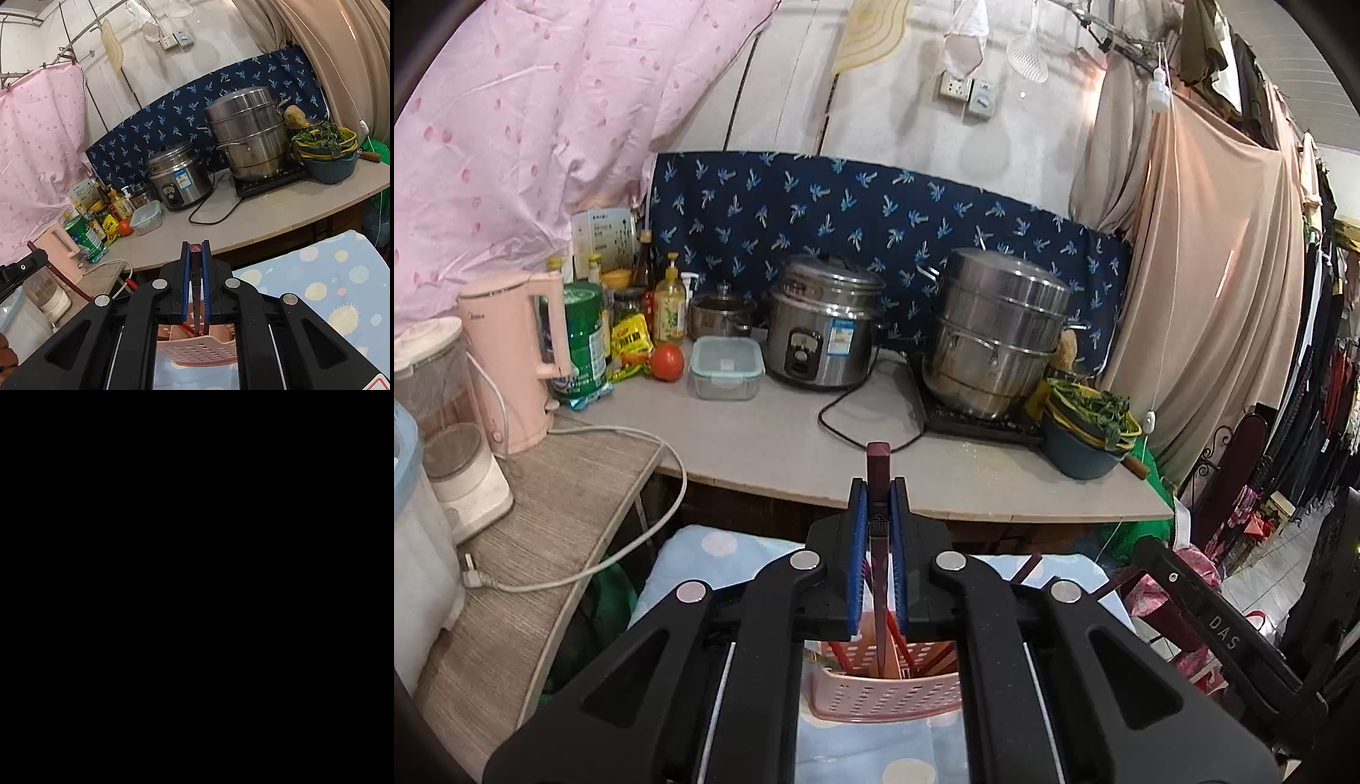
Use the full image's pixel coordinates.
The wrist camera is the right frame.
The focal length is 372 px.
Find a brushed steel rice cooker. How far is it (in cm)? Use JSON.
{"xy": [820, 329], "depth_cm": 71.5}
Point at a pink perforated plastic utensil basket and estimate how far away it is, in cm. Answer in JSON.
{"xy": [886, 693], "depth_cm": 22.1}
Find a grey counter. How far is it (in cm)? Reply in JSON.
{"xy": [769, 434], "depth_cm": 61.8}
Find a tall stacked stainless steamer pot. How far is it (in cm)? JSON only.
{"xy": [998, 337], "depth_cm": 66.4}
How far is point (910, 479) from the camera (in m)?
0.601
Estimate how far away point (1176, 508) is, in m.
0.883
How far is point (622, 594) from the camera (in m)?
0.449
